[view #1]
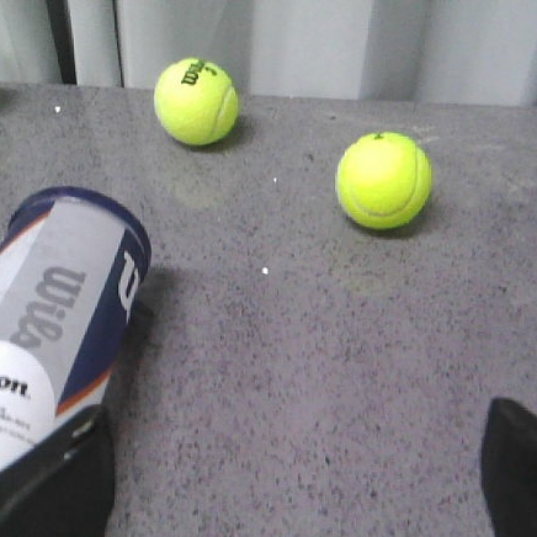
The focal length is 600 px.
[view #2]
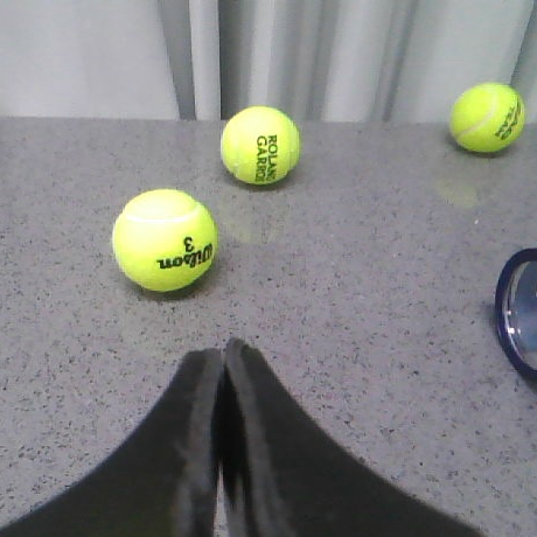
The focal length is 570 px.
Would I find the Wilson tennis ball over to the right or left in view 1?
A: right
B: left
A
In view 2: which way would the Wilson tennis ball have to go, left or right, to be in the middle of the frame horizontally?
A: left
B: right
B
